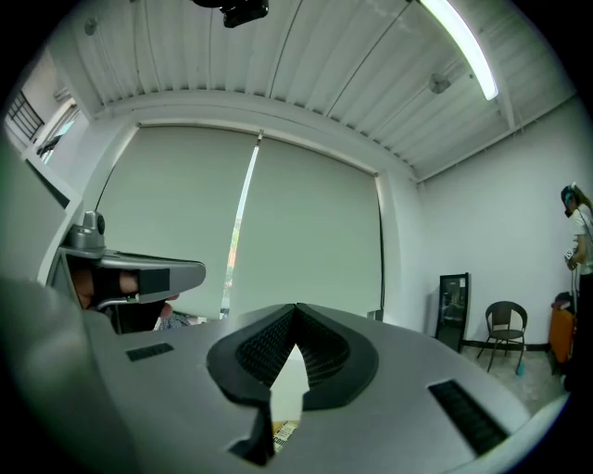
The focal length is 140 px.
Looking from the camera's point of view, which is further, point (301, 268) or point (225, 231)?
point (301, 268)

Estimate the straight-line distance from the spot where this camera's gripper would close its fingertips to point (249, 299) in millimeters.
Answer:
1104

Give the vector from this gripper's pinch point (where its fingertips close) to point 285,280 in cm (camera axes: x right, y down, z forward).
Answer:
(-7.0, 34.2, 106.5)

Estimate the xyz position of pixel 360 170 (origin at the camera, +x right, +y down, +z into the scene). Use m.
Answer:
(0.978, -0.956, 1.848)

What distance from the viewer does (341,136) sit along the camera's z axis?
58.31 inches

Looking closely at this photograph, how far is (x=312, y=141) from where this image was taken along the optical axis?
5.034 ft

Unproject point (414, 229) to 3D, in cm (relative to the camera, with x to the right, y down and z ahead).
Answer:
(174.6, -9.0, 166.9)

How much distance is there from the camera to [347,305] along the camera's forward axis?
1317 mm

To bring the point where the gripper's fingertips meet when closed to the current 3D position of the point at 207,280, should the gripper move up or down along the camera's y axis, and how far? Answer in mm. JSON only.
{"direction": "down", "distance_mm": 303}

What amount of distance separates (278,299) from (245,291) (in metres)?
0.29

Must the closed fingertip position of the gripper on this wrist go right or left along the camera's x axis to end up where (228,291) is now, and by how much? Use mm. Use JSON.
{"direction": "left", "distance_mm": 519}

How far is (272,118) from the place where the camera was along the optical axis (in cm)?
131.2

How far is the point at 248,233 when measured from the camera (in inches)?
45.57

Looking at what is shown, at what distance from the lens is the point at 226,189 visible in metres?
1.18

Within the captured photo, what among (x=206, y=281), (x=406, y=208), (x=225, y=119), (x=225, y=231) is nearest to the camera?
(x=206, y=281)

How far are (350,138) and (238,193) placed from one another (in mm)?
1514

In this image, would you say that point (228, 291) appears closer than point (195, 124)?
Yes

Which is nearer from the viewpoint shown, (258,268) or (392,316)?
(258,268)

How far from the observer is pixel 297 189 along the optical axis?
55.55 inches

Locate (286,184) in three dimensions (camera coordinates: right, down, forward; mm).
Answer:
(-82, -520, 1382)

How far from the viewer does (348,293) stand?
134.9cm

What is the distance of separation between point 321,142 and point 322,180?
1.726 ft

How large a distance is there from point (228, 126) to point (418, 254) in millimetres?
2971

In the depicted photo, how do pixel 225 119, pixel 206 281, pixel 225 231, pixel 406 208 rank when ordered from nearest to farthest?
pixel 206 281 < pixel 225 231 < pixel 225 119 < pixel 406 208

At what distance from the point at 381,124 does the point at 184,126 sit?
248.6 cm

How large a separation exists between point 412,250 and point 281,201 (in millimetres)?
1816

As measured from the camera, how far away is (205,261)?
98.9cm
